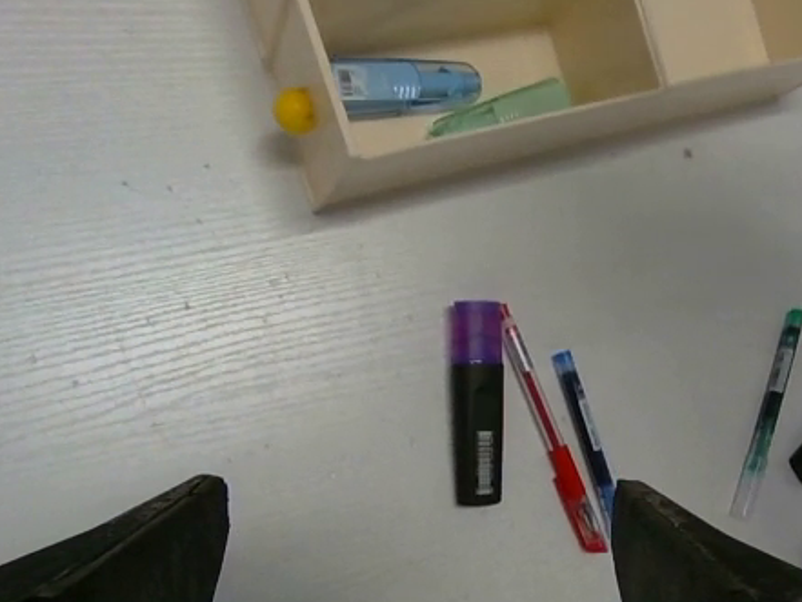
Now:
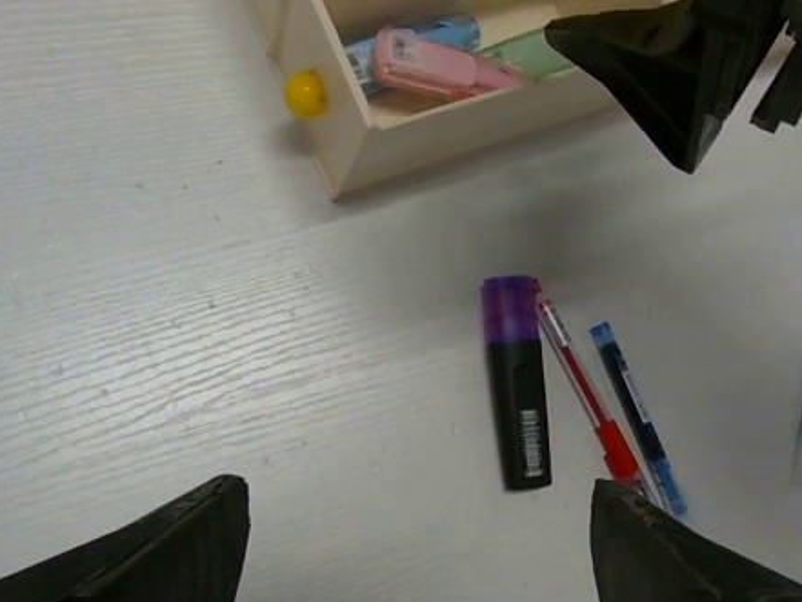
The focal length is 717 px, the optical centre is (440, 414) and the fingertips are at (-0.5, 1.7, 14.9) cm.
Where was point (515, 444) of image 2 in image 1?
[469, 462]
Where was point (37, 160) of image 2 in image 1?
[24, 150]
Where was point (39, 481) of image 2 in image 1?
[3, 465]
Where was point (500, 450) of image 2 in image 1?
[454, 466]
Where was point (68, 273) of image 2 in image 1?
[48, 265]
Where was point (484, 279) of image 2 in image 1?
[454, 301]
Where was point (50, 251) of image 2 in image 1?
[31, 241]
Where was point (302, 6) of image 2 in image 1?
[297, 24]
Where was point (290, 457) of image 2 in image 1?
[251, 458]
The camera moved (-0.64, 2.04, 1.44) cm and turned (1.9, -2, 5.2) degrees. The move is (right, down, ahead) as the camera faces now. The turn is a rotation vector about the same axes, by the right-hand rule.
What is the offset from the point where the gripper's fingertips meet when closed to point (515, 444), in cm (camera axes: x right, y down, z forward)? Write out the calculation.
In image 1: (469, 462)
Lens distortion: small
Without the rotation = (469, 462) rotated by (-1.9, 2, -5.2) degrees = (500, 482)
Disparity in y = 482 - 444 = 38 px
Pixels from centre = 482 - 414 = 68 px
Depth = (focal length · move down - pixels from centre · move ahead) / disparity = (717 · 2.04 - 68 · 1.44) / 38 = (1462.68 - 97.92) / 38 = 1364.76 / 38 = 35.9 cm
Right of the camera = (x - centre x) · depth / focal length = (515 - 440) · 35.9 / 717 = 3.8 cm
Down from the camera = (y - centre y) · depth / focal length = (444 - 414) · 35.9 / 717 = 1.5 cm
Offset = (right, down, depth) - fingertips = (3.8, 1.5, 35.9) - (-0.5, 1.7, 14.9) = (4.3, -0.2, 21.0) cm
Would closing now pinch that exact spot? no
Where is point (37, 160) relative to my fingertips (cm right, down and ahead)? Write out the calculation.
In image 1: (24, 150)
Lens distortion: small
Without the rotation = (24, 150) rotated by (-1.9, 2, -5.2) degrees = (41, 218)
Disparity in y = 218 - 160 = 58 px
Pixels from centre = 218 - 414 = -196 px
Depth = (focal length · move down - pixels from centre · move ahead) / disparity = (717 · 2.04 - (-196) · 1.44) / 58 = (1462.68 - (-282.24)) / 58 = 1744.92 / 58 = 30.1 cm
Right of the camera ≈ -17.2 cm
Down from the camera ≈ -10.8 cm
Offset = (right, down, depth) - fingertips = (-17.2, -10.8, 30.1) - (-0.5, 1.7, 14.9) = (-16.7, -12.5, 15.2) cm
Would closing now pinch that exact spot? no
